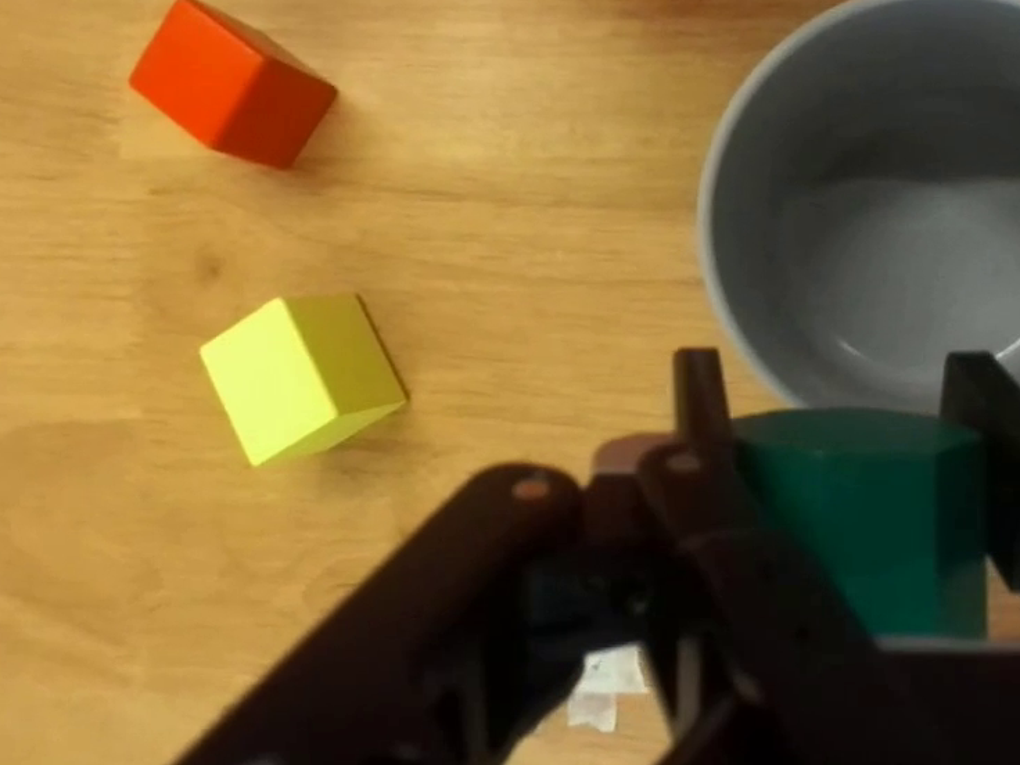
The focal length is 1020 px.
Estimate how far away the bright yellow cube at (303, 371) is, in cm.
25.2
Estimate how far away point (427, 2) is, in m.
0.277
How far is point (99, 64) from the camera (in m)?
0.304
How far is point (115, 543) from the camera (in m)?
0.294
